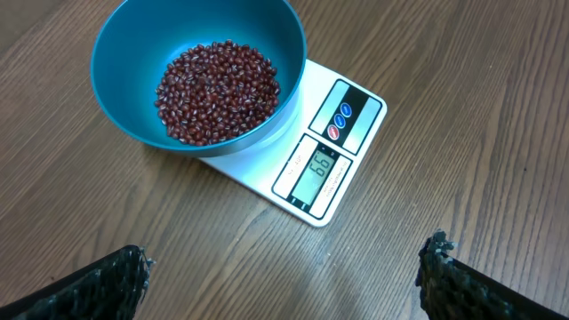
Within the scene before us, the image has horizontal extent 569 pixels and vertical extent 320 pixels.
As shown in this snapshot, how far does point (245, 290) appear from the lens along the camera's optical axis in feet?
0.862

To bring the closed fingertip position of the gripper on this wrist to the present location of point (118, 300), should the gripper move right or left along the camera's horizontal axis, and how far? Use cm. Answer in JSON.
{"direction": "left", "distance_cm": 4.7}

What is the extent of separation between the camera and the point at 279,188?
0.889ft

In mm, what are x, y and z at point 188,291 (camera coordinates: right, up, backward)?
(-89, -119, -263)

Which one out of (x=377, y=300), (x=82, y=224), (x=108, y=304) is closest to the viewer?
(x=108, y=304)

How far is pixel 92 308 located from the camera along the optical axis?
0.237ft

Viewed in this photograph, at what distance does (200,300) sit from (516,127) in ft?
1.209

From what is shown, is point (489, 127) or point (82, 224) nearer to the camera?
point (82, 224)

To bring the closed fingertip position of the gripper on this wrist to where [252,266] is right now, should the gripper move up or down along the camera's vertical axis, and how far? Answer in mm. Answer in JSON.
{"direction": "down", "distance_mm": 64}

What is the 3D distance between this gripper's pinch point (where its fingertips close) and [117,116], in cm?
18.6

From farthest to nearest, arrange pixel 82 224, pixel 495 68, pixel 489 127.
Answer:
pixel 495 68
pixel 489 127
pixel 82 224

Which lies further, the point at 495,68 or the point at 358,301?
the point at 495,68

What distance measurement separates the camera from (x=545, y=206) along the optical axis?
0.923ft

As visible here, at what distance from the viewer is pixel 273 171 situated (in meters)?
0.275

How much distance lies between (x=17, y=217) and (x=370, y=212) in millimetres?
353

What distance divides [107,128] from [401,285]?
343 mm

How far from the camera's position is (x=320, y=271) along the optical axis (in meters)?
0.266

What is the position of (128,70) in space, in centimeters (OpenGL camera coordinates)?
(-14.0, 8.1, -25.5)

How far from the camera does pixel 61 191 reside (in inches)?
11.62

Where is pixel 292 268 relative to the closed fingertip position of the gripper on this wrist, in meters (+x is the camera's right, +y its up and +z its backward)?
(0.007, -0.066, -0.172)

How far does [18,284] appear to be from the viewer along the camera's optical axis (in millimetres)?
268

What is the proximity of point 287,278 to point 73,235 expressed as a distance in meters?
0.214

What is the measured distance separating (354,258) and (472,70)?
0.256 m

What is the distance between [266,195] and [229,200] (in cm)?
4.3

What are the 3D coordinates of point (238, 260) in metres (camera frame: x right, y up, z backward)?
(-0.044, -0.093, -0.271)

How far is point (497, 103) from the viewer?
0.318 m

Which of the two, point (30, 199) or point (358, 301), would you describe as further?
point (30, 199)
